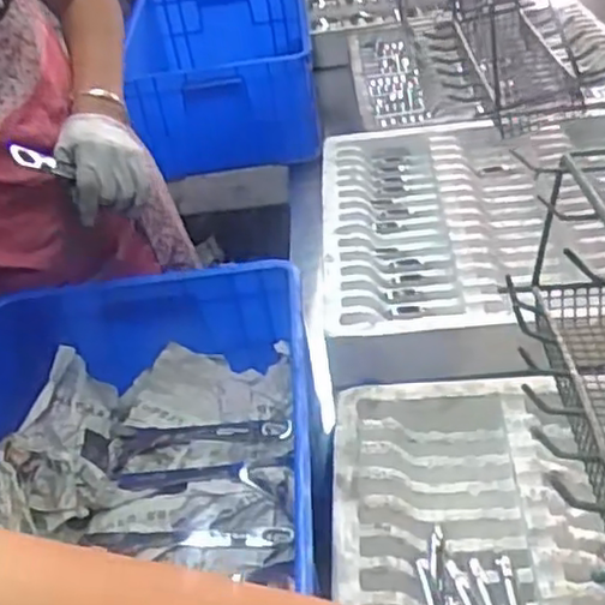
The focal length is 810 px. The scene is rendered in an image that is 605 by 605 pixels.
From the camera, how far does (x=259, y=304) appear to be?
0.900 meters

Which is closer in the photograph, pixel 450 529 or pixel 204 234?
pixel 450 529

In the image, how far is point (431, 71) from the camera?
154.4 cm

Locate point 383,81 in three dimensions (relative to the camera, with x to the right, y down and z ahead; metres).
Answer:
(0.166, -0.453, 1.648)

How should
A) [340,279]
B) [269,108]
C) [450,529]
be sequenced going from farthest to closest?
1. [269,108]
2. [340,279]
3. [450,529]

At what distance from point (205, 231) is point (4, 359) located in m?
0.748

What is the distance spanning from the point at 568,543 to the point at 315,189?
90.2 cm

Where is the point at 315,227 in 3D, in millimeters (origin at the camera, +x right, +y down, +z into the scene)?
(24, -141, 1529)

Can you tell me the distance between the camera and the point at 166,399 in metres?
0.934

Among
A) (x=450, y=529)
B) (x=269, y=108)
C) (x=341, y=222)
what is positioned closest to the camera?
(x=450, y=529)

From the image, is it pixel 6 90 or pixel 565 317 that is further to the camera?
pixel 6 90

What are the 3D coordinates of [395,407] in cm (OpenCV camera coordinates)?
(10.1, 11.3, 87.5)

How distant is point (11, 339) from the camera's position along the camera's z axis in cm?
92.6

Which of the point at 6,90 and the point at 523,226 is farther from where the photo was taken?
the point at 523,226

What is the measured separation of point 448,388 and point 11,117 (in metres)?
0.534

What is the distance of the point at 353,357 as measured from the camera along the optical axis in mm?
998

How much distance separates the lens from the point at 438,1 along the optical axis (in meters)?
1.827

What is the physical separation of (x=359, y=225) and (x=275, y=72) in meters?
0.354

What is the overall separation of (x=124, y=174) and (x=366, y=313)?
34.0 centimetres

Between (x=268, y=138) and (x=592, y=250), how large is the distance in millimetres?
637

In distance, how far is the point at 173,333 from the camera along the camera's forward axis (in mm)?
937

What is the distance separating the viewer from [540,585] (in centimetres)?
69.4

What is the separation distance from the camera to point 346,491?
789 mm
